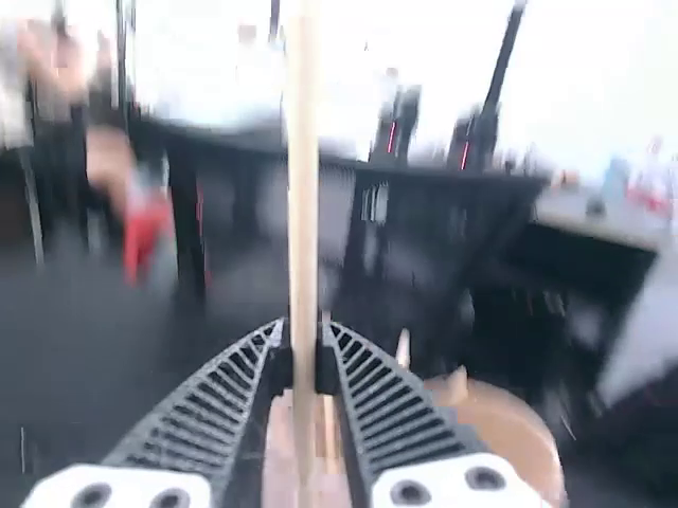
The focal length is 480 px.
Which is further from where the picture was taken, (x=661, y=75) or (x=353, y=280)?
(x=661, y=75)

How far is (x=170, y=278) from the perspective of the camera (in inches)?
25.41

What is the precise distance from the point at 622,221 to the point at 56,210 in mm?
2091

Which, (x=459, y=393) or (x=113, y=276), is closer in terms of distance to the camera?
(x=459, y=393)

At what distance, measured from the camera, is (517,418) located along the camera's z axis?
25.0cm

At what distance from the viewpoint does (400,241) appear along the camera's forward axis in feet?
1.966

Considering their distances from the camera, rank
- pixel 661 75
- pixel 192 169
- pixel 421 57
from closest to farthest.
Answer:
pixel 192 169, pixel 661 75, pixel 421 57

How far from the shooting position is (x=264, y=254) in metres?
0.645

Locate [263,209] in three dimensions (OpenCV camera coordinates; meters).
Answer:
(-0.086, -0.049, 0.588)

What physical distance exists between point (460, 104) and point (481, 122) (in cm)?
101.6

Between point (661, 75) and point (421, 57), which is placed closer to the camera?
point (661, 75)

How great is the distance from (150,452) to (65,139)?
2.129 meters

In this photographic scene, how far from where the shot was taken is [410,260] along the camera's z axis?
62.6cm

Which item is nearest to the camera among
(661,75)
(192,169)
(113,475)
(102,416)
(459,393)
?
(113,475)

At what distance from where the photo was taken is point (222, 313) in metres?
0.582

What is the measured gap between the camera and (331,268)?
615 millimetres

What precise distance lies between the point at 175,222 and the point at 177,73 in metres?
2.117

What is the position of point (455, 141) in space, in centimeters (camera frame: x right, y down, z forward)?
(30.4, -26.8, 120.1)

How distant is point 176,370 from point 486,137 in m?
1.016

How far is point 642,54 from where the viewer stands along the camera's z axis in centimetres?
177.2

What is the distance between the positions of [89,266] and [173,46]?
2102 mm

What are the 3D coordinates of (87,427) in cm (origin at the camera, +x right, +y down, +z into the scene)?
(-20.6, 15.0, 40.5)

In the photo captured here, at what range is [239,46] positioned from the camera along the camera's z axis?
8.423 ft
